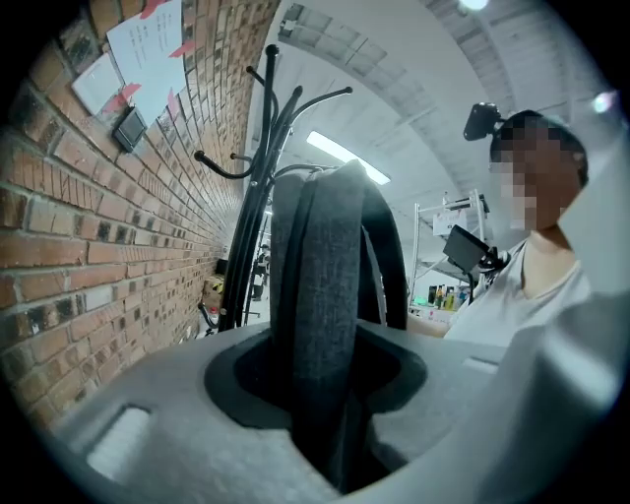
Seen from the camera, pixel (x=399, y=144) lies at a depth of 1.5 m.
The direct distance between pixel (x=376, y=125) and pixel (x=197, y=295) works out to 2.7 m.
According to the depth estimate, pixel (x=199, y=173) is 0.7 m from the camera.
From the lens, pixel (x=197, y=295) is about 1.2 m away.
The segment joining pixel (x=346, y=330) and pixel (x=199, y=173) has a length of 1.0 m.
